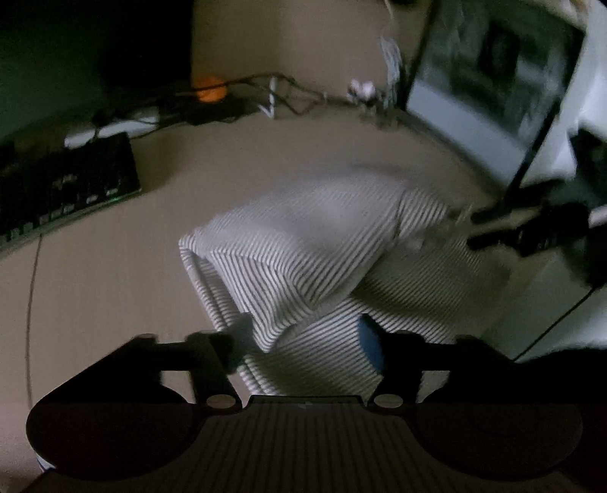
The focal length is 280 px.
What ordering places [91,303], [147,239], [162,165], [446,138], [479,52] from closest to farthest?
[91,303]
[147,239]
[162,165]
[479,52]
[446,138]

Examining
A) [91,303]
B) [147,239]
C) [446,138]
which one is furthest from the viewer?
[446,138]

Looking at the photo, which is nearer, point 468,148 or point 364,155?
point 364,155

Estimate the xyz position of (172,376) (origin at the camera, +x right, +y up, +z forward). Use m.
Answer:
(-0.089, -0.085, 0.167)

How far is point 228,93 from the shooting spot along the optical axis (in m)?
0.443

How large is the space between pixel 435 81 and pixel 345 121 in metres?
0.252

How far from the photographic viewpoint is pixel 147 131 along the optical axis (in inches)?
14.90

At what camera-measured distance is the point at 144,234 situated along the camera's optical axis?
0.245m

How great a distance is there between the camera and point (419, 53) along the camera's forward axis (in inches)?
20.14

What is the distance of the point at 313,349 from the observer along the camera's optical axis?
0.205 m

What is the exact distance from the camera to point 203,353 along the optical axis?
0.293ft

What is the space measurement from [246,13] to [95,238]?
0.449m

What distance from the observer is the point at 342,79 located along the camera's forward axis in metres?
0.559

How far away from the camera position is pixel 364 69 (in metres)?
0.555

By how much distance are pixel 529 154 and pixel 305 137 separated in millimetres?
409

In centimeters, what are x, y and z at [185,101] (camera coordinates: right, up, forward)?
(-20.9, 26.8, 42.6)

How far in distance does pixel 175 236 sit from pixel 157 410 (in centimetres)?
22.0

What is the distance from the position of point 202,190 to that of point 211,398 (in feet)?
0.901

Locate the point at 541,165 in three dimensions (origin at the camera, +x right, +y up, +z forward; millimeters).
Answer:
(424, 154, 356)

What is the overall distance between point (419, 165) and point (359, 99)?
0.258 m

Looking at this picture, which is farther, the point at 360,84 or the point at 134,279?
the point at 360,84

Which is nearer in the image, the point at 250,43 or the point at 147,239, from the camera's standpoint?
the point at 147,239

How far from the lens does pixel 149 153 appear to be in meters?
0.337
